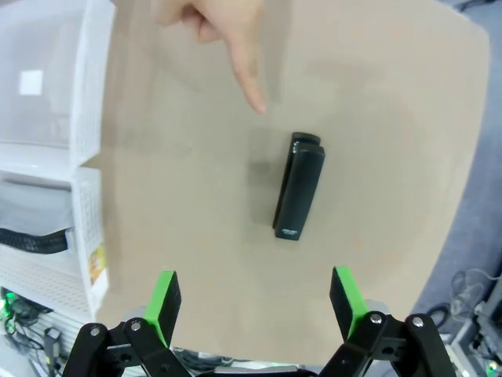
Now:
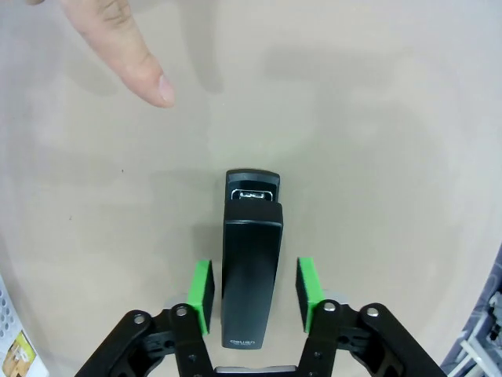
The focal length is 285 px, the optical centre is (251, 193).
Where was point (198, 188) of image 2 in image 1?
[274, 140]
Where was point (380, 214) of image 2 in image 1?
[371, 169]
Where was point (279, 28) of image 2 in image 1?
[328, 61]
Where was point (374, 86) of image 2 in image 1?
[374, 97]
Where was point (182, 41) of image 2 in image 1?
[276, 59]
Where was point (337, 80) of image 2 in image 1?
[354, 92]
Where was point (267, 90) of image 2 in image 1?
[317, 93]
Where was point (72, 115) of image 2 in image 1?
[202, 87]
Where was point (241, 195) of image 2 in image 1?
[299, 145]
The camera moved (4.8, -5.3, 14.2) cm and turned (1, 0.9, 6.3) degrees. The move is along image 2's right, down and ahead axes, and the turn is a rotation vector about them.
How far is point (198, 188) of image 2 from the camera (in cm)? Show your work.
Match in image 1: (274, 140)
Lens distortion: small
With the camera's turn undone = (274, 140) rotated by (-1, -0.9, -6.3) degrees = (264, 143)
Parallax in x = 264 - 198 = 66 px
Pixels from centre = 264 - 251 = 13 px
Depth = (focal length * move right - pixels from centre * move ahead) / parallax = (285 * 4.8 - 13 * 14.2) / 66 = (1368 - 184.6) / 66 = 1183.4 / 66 = 17.9 cm
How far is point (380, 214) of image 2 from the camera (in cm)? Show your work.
Match in image 1: (371, 169)
Lens distortion: too large to triangulate
Estimated depth ≈ 18.4 cm
